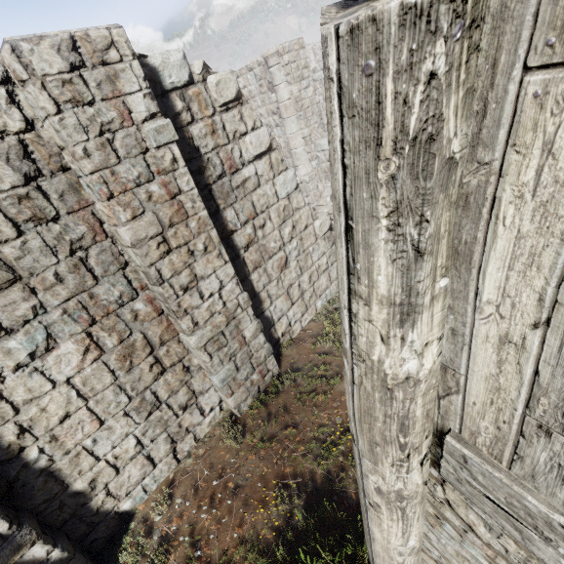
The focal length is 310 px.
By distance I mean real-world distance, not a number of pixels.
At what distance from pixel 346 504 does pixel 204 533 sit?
218 centimetres

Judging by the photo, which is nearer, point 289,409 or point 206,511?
point 206,511

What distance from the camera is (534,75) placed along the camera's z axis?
85 cm

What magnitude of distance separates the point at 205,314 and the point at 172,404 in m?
1.76

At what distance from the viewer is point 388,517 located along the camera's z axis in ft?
7.84

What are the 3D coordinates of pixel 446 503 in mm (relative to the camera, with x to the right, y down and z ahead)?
(1131, 1526, 2181)

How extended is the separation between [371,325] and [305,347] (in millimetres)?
5952

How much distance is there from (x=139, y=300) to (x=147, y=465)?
293 cm

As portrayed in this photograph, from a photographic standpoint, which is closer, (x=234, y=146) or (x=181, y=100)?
(x=181, y=100)

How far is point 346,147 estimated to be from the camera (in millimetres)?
1076

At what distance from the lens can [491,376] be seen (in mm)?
1401

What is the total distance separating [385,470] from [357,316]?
123 cm

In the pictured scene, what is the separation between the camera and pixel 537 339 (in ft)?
3.81

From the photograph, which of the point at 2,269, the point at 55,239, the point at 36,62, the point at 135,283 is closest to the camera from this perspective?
the point at 36,62

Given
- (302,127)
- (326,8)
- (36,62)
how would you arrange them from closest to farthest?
(326,8) → (36,62) → (302,127)

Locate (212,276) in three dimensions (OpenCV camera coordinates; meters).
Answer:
(-1.16, -0.09, 5.14)

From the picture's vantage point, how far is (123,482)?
195 inches

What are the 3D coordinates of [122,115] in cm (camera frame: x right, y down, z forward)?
(-197, -204, 379)

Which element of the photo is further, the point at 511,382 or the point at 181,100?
the point at 181,100

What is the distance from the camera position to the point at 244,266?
615cm

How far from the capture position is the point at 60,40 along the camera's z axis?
325cm

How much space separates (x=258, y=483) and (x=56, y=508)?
2.89 meters

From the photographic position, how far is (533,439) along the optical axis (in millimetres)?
1373
